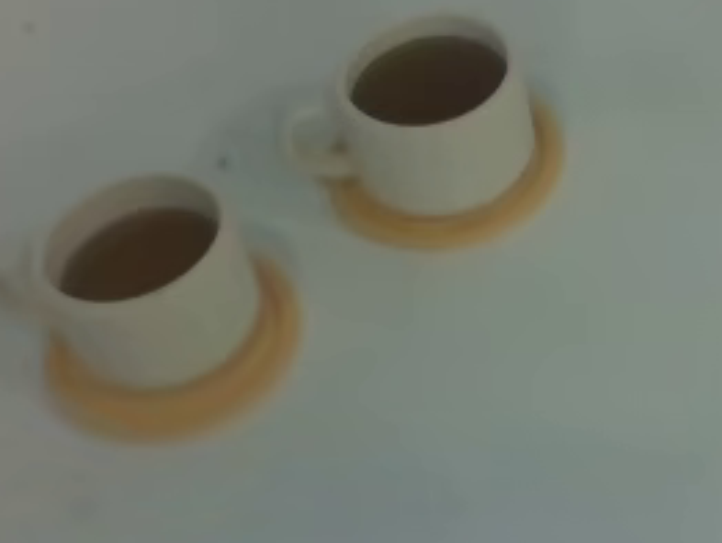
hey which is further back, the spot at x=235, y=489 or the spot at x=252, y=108 spot at x=252, y=108
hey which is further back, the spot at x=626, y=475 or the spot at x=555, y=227 spot at x=555, y=227
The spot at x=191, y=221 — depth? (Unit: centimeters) 46.7
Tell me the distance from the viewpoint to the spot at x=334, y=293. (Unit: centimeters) 48.3
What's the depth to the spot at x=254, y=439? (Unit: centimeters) 45.1
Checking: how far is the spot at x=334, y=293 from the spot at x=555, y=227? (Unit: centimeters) 6.7
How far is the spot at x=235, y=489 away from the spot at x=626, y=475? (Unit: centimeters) 10.3
